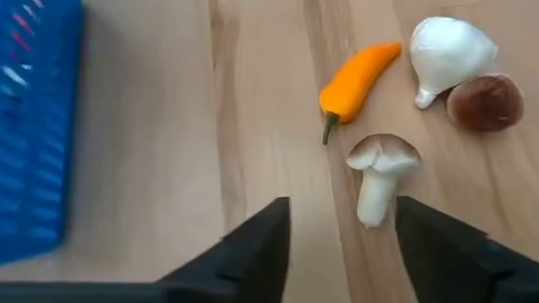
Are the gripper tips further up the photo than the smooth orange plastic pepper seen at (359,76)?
No.
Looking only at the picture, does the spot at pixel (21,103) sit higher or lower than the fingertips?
The spot at pixel (21,103) is higher in the picture.
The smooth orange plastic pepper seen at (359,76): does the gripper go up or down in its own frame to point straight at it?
The gripper should go up.
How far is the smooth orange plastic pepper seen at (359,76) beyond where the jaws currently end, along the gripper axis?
0.054 m more.
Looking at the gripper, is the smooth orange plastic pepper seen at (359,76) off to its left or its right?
The answer is right.
